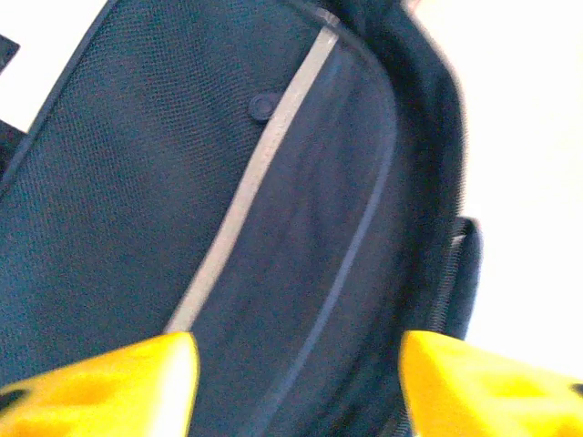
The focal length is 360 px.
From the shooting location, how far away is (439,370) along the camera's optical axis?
0.230 feet

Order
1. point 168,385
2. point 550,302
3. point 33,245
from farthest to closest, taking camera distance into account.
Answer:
1. point 550,302
2. point 33,245
3. point 168,385

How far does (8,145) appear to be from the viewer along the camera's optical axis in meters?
0.17

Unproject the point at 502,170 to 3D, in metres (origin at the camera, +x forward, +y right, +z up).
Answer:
(0.284, 0.168, 0.038)

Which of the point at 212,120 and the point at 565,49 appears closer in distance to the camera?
the point at 212,120

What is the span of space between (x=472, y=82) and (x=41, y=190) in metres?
0.31

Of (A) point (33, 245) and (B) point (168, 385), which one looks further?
(A) point (33, 245)

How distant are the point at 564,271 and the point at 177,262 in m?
0.29

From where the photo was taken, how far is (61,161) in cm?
17.3

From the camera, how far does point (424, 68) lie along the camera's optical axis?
0.20 m

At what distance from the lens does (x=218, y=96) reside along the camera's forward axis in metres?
0.19

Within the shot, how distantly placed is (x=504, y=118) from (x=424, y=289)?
191mm

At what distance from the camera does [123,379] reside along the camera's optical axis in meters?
0.07

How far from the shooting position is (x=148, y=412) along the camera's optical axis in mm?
66

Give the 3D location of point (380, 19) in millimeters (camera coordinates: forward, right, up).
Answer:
(197, 49, 110)

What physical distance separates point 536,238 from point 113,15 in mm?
326

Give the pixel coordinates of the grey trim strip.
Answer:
(254, 174)

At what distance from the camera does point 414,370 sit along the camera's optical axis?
0.08 metres
